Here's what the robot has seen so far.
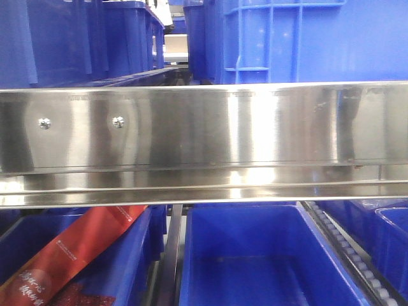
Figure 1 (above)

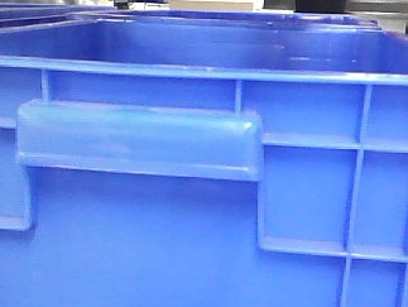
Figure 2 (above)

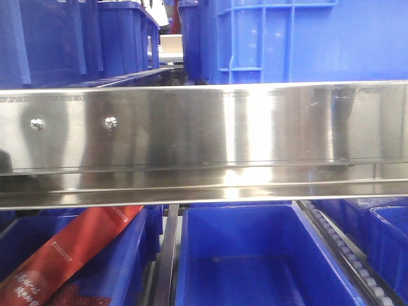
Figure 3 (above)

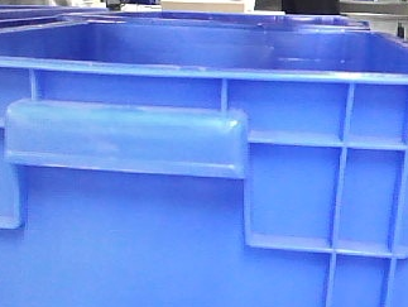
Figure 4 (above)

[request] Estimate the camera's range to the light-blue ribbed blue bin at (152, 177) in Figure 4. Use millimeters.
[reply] 275 mm.
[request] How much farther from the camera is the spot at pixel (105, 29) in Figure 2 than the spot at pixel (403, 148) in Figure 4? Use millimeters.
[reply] 395 mm.
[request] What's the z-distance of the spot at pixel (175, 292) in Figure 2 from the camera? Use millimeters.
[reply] 290 mm.
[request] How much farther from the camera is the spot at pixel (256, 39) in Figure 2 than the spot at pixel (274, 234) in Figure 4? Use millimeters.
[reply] 357 mm.
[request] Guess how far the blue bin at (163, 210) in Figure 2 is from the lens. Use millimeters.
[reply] 277 mm.
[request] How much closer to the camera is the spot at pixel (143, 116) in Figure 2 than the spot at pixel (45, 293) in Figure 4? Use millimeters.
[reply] 54 mm.
